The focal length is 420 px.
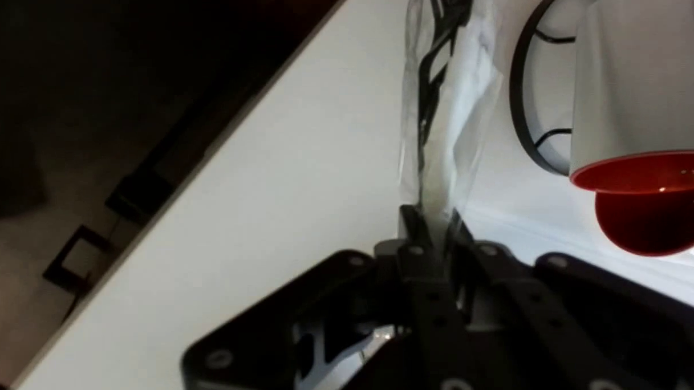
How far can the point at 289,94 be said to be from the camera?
30.3cm

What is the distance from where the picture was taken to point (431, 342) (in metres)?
0.082

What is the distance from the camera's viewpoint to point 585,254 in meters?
0.470

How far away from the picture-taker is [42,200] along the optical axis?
3.308ft

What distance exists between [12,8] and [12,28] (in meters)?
0.041

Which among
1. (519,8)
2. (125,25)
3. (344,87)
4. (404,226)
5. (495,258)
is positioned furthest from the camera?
(125,25)

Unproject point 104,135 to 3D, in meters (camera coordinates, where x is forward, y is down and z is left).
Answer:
(1.033, -0.147, 0.595)

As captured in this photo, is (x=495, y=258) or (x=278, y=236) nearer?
(x=495, y=258)

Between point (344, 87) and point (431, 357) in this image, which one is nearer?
point (431, 357)

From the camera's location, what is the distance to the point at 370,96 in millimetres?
328

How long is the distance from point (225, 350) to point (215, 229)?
22.4 cm

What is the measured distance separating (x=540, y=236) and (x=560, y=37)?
0.196 metres

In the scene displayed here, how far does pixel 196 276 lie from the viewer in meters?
0.300

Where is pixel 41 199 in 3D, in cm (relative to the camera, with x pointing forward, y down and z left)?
(100.7, 1.0, 73.0)

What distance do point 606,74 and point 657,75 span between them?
0.089 ft

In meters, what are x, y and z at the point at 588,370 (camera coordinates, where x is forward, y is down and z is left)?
(0.073, 0.031, -0.042)

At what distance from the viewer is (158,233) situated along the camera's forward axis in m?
0.285

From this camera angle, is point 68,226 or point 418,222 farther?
point 68,226

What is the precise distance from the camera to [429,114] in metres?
0.155

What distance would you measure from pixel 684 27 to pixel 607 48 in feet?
0.123

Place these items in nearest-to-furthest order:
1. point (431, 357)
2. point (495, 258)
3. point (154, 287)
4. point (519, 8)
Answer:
point (431, 357) → point (495, 258) → point (154, 287) → point (519, 8)

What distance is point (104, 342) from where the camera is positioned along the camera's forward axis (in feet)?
0.930

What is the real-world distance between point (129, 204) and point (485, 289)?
36.0 cm
